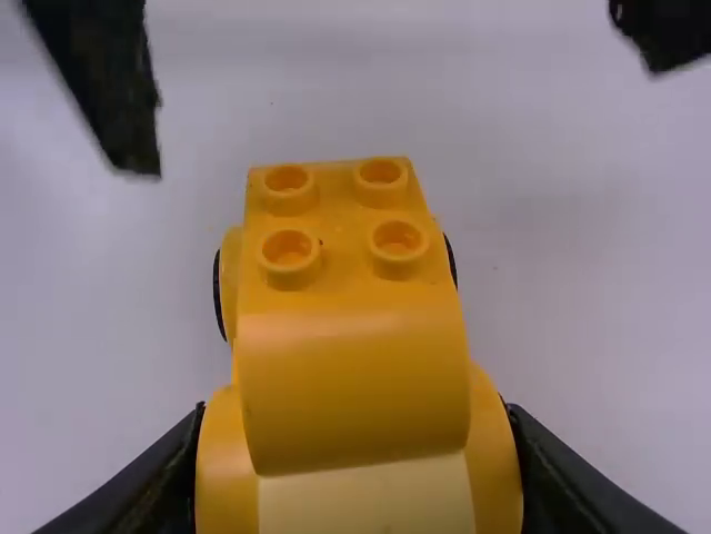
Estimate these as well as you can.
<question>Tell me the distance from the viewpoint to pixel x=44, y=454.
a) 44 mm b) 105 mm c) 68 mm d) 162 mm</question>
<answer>b)</answer>
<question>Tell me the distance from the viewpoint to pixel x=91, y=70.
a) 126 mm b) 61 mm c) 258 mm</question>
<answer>b)</answer>
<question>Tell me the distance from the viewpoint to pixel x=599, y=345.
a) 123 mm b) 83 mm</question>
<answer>a)</answer>
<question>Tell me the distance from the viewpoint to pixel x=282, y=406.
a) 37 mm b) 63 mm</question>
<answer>b)</answer>
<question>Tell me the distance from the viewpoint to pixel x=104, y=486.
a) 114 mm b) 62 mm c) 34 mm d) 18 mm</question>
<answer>b)</answer>
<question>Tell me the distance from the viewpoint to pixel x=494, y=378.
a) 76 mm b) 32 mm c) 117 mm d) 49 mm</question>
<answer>c)</answer>
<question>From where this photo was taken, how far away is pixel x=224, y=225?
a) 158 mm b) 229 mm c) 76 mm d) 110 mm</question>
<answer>a)</answer>
